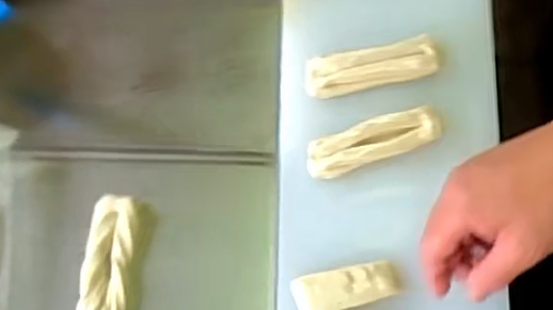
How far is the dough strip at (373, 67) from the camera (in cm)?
62.6
